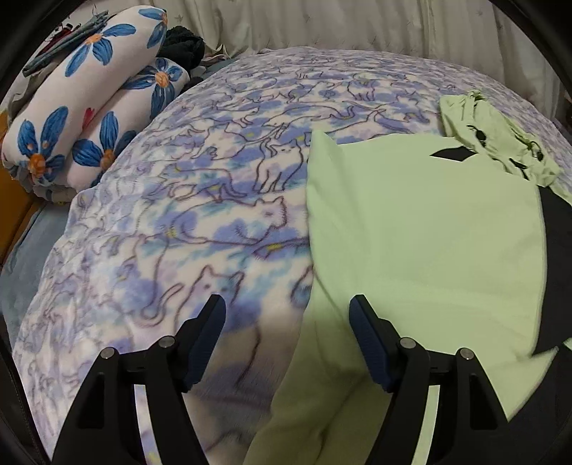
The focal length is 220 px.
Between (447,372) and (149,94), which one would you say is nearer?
(447,372)

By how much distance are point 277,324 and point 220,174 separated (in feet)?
0.65

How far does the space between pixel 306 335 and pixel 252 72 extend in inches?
26.88

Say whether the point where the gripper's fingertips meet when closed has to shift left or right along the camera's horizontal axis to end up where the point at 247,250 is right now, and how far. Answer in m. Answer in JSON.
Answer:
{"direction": "left", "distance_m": 0.031}

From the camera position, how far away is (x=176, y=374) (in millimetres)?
56

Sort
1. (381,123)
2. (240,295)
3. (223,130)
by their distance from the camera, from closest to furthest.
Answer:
(240,295) < (381,123) < (223,130)

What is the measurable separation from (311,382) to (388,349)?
0.195ft

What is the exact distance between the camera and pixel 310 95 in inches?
13.67

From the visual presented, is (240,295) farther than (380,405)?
Yes

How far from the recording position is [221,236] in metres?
0.20

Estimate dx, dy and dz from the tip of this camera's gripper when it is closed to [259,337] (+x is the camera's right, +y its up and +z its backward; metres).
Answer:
(-0.017, -0.029, -0.006)

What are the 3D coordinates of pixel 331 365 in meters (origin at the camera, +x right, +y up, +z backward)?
(0.027, -0.070, -0.110)

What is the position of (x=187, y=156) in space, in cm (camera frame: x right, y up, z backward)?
(-15.2, 13.4, -30.0)

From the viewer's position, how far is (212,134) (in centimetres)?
32.5

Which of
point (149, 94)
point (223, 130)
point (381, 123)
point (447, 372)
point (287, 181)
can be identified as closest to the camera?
point (447, 372)

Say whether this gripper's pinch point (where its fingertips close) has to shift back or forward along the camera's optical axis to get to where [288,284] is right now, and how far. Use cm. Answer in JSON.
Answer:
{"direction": "forward", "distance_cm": 2.8}

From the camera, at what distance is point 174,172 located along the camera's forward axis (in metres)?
0.28

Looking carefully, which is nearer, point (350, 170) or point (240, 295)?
point (240, 295)

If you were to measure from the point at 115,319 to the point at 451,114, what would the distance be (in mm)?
487

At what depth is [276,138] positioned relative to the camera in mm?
284

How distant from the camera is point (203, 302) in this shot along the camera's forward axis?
0.515 feet

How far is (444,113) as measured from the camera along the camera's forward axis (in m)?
0.21

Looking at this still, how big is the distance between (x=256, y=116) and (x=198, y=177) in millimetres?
163

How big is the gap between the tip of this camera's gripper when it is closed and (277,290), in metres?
0.03

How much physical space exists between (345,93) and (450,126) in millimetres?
207

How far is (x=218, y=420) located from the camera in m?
0.10

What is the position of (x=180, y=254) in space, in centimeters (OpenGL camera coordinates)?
(-9.7, -1.2, -18.9)
